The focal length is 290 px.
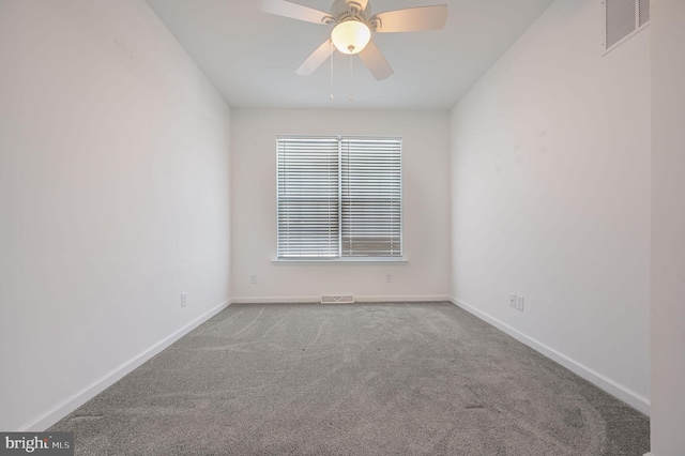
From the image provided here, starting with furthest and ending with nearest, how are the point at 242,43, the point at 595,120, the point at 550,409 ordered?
the point at 242,43 → the point at 595,120 → the point at 550,409

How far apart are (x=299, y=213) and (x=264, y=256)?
2.45 feet

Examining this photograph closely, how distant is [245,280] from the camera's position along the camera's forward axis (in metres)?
3.88

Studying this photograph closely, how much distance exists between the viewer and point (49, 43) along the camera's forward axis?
1.40 m

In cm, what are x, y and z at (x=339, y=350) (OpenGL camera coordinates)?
(-2, -98, -230)

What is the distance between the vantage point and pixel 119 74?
1848 mm

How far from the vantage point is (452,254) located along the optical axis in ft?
13.0

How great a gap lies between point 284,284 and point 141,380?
2143mm

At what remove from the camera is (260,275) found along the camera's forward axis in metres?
3.89

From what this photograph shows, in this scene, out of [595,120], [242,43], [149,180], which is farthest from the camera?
[242,43]

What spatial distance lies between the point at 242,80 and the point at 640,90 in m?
3.29

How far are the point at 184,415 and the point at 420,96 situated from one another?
3776 mm

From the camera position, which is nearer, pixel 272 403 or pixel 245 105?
pixel 272 403

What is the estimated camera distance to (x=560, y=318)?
206cm

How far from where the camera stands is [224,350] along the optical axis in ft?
7.60

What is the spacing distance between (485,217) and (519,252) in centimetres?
67

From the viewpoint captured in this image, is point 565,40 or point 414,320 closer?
point 565,40

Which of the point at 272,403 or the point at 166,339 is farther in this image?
the point at 166,339

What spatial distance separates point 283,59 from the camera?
2.76 meters

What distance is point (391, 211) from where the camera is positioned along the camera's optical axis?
4031 mm

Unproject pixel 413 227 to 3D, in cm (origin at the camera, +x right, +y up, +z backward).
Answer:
(100, 1, -401)

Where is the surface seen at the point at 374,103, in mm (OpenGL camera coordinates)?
(410, 1621, -3723)

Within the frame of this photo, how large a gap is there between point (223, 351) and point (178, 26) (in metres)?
2.67
